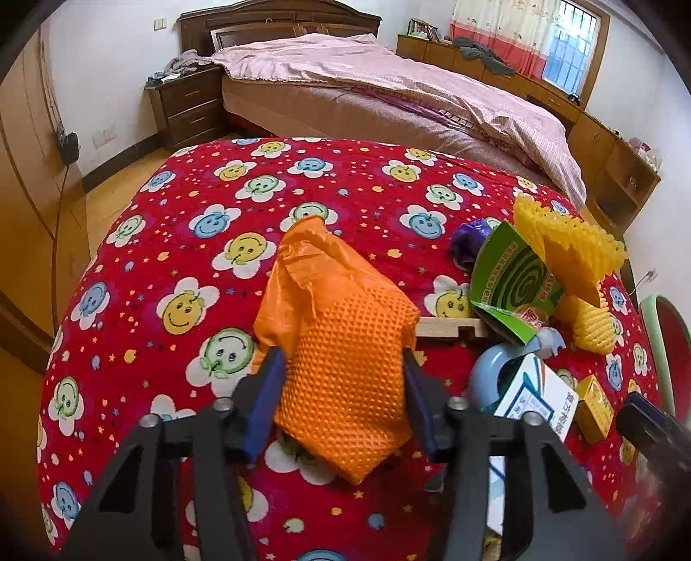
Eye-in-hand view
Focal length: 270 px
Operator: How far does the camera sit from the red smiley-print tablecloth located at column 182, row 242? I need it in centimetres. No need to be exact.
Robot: Roughly 16 cm.
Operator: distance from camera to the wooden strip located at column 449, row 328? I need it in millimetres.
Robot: It's about 130 mm away.
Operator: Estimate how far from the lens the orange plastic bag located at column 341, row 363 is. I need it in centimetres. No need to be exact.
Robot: About 10 cm from the camera.
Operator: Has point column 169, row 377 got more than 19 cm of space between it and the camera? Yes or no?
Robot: No
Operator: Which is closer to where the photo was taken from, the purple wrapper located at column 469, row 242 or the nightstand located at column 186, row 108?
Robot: The purple wrapper, it seems.
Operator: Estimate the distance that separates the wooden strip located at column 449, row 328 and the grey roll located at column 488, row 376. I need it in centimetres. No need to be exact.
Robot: About 3 cm apart.
